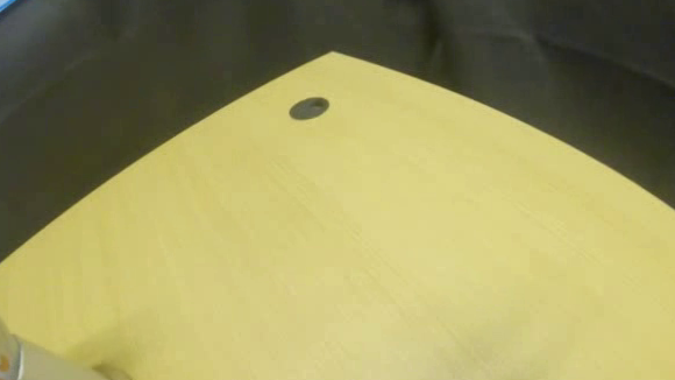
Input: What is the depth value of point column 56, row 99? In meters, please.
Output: approximately 0.438 meters
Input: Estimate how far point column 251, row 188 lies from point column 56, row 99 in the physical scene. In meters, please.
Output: approximately 0.372 meters
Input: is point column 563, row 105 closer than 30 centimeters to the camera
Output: nope
